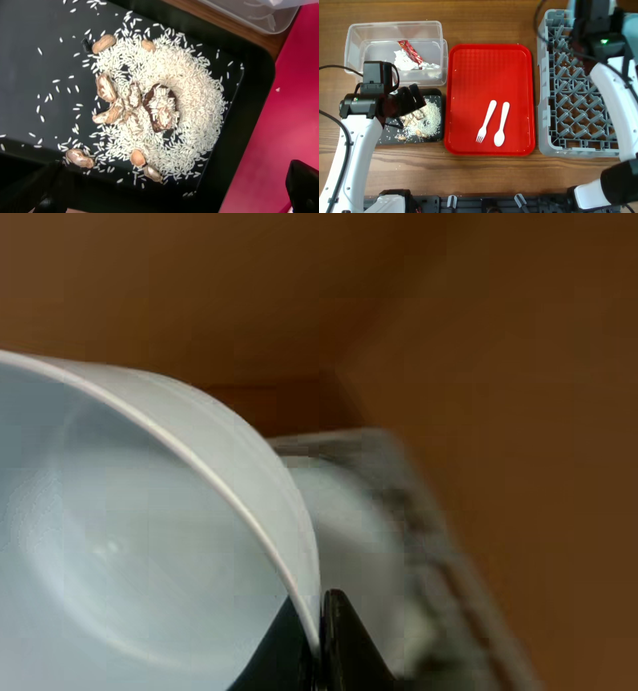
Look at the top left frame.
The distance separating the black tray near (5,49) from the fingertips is 190 millimeters.
